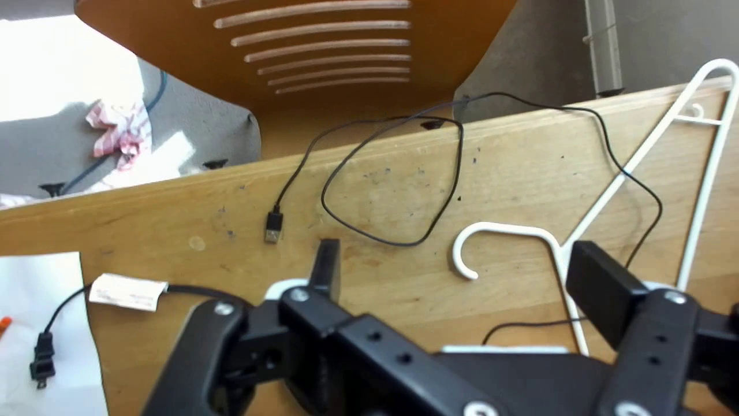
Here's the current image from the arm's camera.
I'd like the distance from the camera to the surface at (27, 387).
=> 446 millimeters
Along the viewing direction, how far away is the surface at (360, 77)?
=> 626 millimeters
Can you tell me whether the surface at (627, 370) or the surface at (95, 54) is closer to the camera?
=> the surface at (627, 370)
Measure the surface at (258, 377) to the surface at (565, 44), straight line.
=> 1254 millimeters
The surface at (258, 377): less than 200 millimeters from camera? True or false?
=> true
distance camera the surface at (149, 147)
=> 1161 millimeters
How far back from the lens is the surface at (565, 44)?
=> 1132 millimeters
